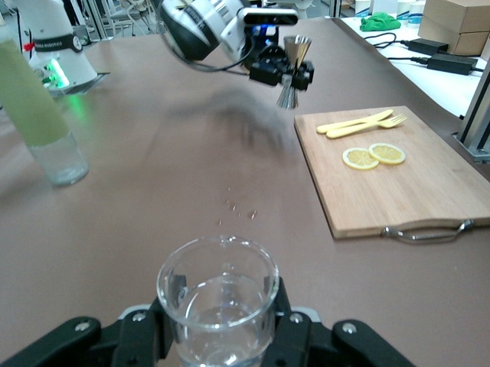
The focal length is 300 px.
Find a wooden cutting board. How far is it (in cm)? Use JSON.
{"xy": [434, 190], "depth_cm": 41.3}
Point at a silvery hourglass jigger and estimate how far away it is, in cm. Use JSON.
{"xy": [296, 45], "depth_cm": 46.6}
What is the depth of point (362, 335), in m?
0.104
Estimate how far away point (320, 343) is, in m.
0.107
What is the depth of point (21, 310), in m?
0.342
